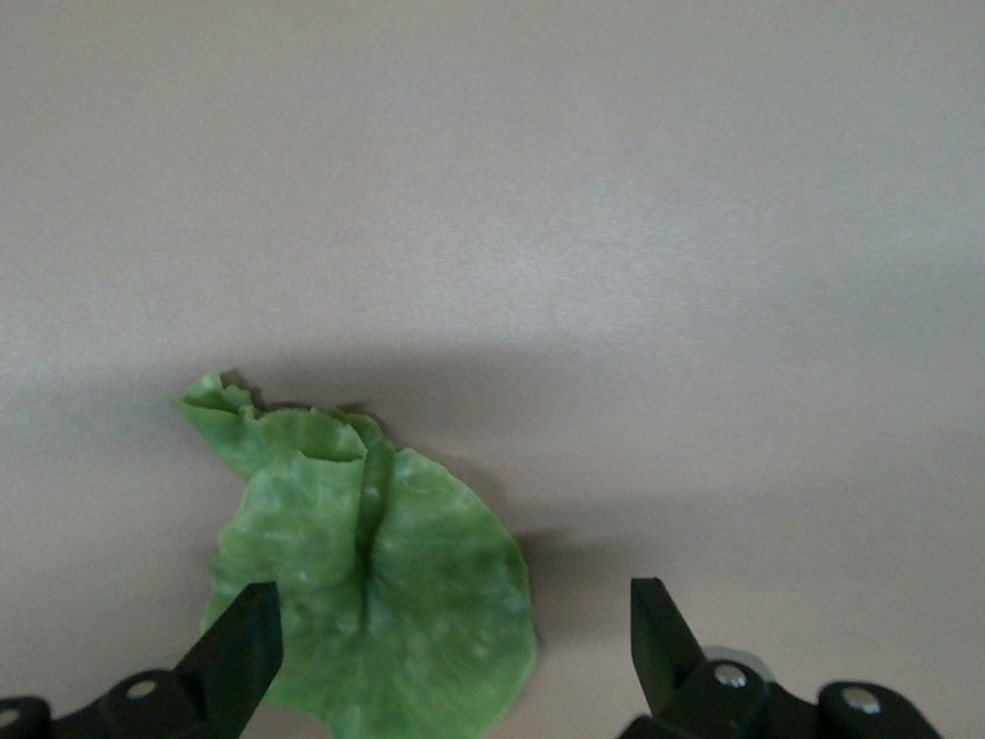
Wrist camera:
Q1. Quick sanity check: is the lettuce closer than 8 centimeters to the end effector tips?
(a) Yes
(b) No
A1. a

